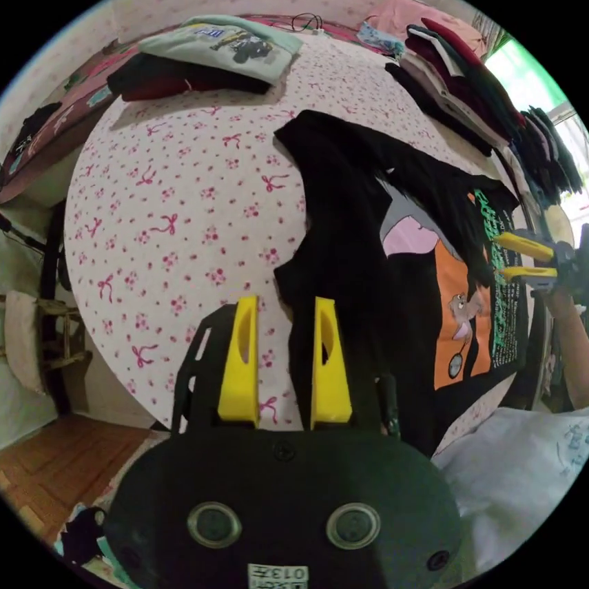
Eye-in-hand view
point (451, 299) farther than point (230, 249) by (centimeters)	3.9
point (415, 276) farther than point (293, 323) by (centimeters)	3.4
proximity winner point (153, 329) vs point (437, 423)	point (153, 329)
point (141, 160) distance from viewpoint (centimeters)	19.4
distance between point (153, 329) and point (415, 276) (centimeters)	33.8
